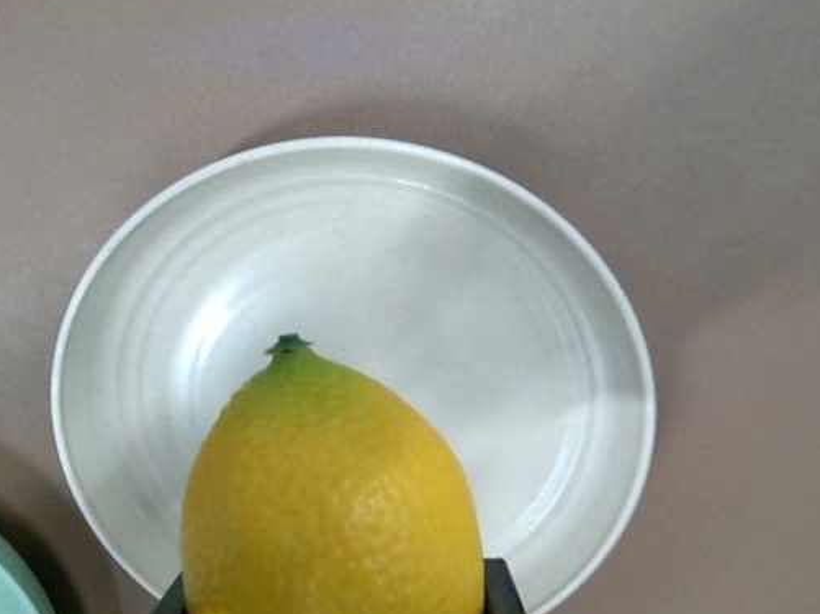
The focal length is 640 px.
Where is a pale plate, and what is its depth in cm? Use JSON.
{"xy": [429, 275], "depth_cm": 21.2}
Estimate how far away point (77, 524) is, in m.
0.265
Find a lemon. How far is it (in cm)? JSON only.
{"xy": [331, 552], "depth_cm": 10.9}
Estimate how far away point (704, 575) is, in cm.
26.6
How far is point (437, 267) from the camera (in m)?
0.211
